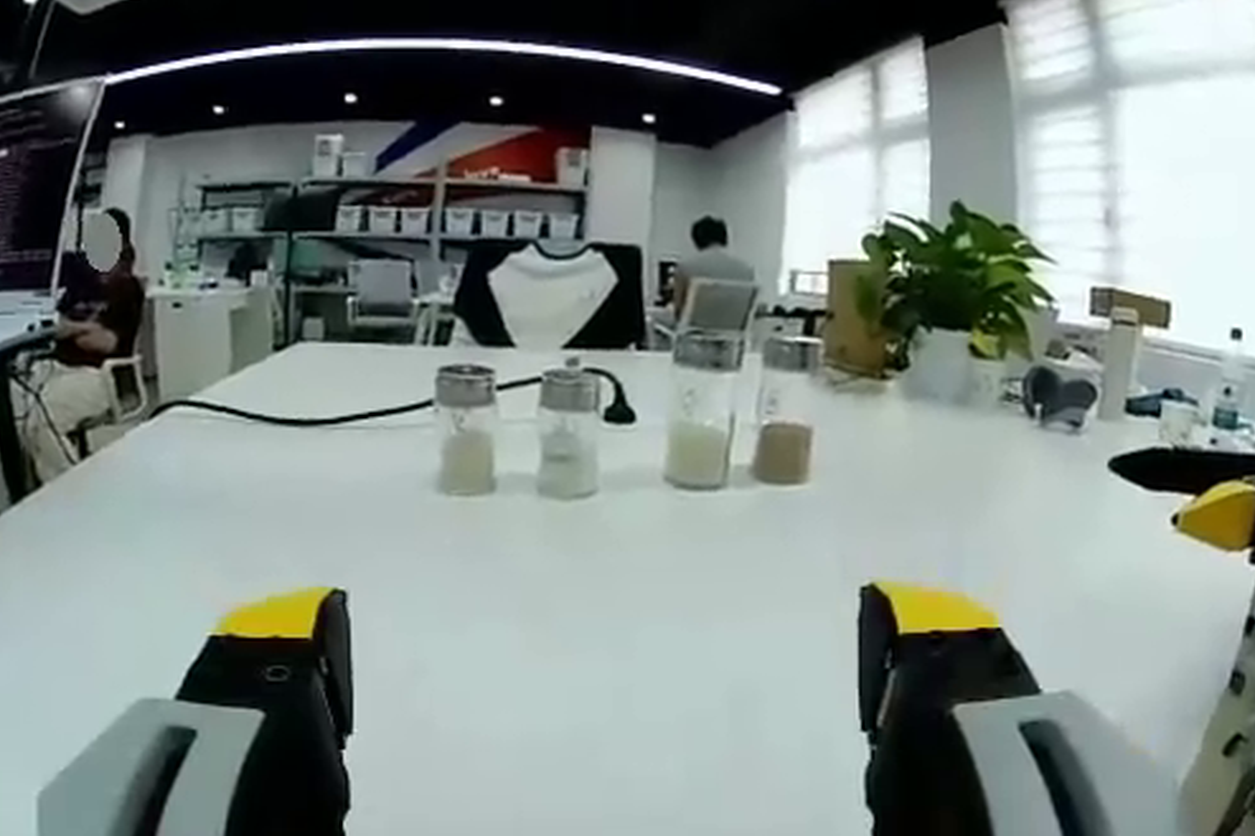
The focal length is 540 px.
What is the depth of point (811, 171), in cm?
386.3
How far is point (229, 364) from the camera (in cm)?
283.5
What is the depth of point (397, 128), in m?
4.863
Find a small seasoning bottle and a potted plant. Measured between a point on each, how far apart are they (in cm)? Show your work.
Small seasoning bottle: pixel (707, 357), depth ≈ 40.2 cm
Potted plant: pixel (933, 285), depth ≈ 80.9 cm
Offset in the image plane ≈ 51.0 cm
Depth offset = 80.9 − 40.2 = 40.7 cm
Straight-line distance = √(offset in the image plane² + depth offset²) = √(51.0² + 40.7²) = 65.2 cm
